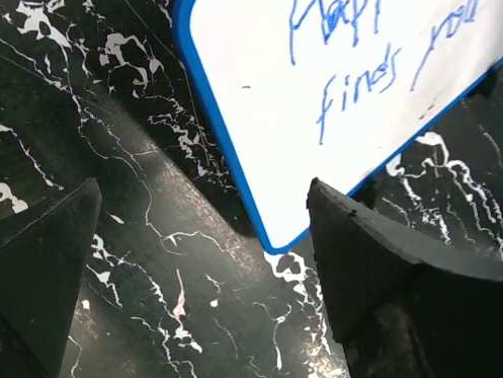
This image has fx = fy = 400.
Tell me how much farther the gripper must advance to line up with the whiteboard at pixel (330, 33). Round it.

8 cm

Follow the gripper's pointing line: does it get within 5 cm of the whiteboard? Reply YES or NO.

NO

